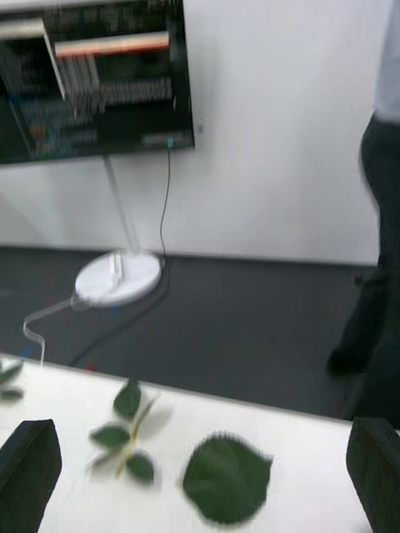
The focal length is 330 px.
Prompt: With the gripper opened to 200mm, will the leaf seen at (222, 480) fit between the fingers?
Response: yes

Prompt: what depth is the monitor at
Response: Looks like 1433mm.

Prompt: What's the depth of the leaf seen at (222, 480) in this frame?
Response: Maybe 355mm.

